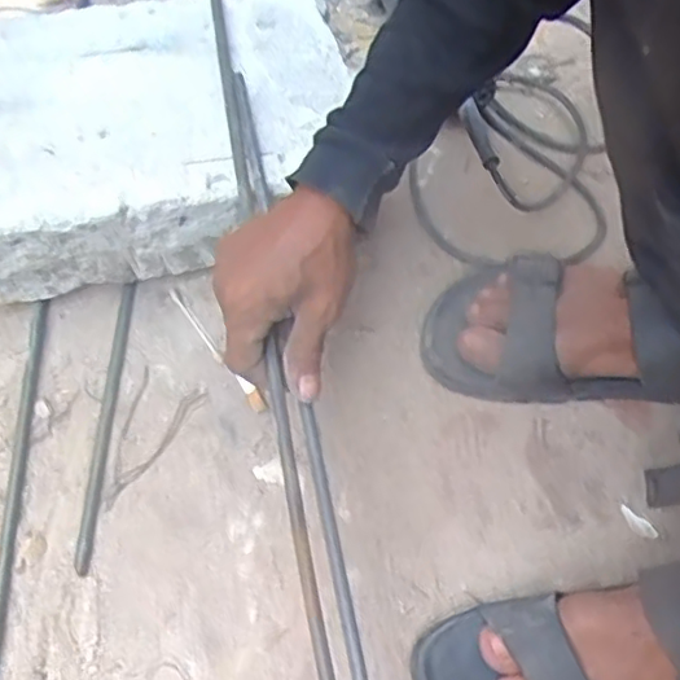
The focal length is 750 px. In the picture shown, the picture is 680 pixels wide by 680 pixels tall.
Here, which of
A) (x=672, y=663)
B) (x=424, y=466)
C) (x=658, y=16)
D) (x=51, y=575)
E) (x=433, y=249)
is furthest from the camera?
(x=433, y=249)

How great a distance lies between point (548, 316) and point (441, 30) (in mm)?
225

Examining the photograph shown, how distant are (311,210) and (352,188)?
0.027 meters

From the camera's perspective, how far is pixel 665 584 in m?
0.459

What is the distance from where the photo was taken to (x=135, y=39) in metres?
0.563

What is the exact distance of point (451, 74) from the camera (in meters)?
0.421

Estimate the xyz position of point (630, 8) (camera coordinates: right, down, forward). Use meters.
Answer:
(0.120, -0.138, 0.315)

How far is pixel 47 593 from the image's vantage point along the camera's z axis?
48.2 cm

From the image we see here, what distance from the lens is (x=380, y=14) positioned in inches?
29.67

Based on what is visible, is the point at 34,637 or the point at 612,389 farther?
the point at 612,389

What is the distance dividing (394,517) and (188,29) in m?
0.412

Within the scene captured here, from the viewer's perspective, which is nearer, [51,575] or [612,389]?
[51,575]

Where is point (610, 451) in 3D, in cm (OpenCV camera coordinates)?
(19.6, 8.1, 55.6)

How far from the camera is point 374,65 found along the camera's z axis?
432 mm

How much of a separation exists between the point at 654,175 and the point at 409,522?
0.274m

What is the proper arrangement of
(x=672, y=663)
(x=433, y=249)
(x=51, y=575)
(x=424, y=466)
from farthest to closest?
1. (x=433, y=249)
2. (x=424, y=466)
3. (x=51, y=575)
4. (x=672, y=663)

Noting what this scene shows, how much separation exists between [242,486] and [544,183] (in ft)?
1.219

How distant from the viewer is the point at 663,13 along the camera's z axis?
0.998 feet

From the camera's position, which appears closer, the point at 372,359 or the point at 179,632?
the point at 179,632

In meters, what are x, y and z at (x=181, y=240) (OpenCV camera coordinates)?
(-0.115, -0.073, 0.541)

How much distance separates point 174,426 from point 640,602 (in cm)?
32.4

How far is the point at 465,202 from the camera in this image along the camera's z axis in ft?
2.090

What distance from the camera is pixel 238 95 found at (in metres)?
0.537
